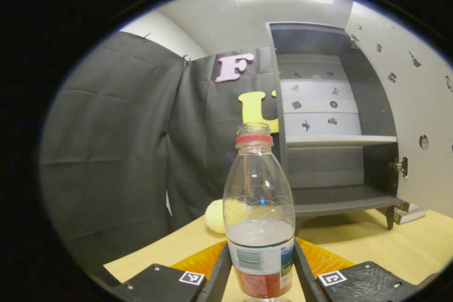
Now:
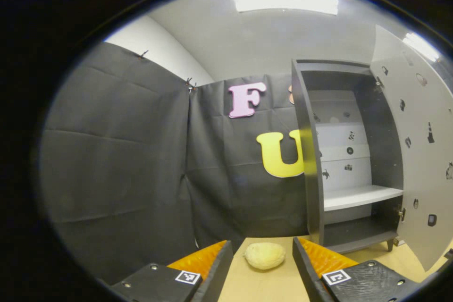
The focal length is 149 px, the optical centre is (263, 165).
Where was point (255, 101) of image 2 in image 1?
[242, 68]
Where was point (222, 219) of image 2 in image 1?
[197, 180]
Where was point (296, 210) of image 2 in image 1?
hidden
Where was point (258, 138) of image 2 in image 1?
[240, 97]
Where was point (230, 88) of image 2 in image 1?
[220, 59]
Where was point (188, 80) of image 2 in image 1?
[183, 56]
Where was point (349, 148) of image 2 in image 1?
[333, 102]
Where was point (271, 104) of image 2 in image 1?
[257, 70]
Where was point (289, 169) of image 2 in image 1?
[268, 124]
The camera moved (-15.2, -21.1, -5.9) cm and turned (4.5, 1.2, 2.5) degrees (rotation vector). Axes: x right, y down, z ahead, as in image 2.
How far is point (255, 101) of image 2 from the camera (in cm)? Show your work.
In image 1: (242, 68)
Lens distortion: too large to triangulate
Estimated depth ≈ 99.9 cm
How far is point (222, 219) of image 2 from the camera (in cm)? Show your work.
In image 1: (197, 180)
Lens distortion: too large to triangulate
Estimated depth ≈ 91.5 cm
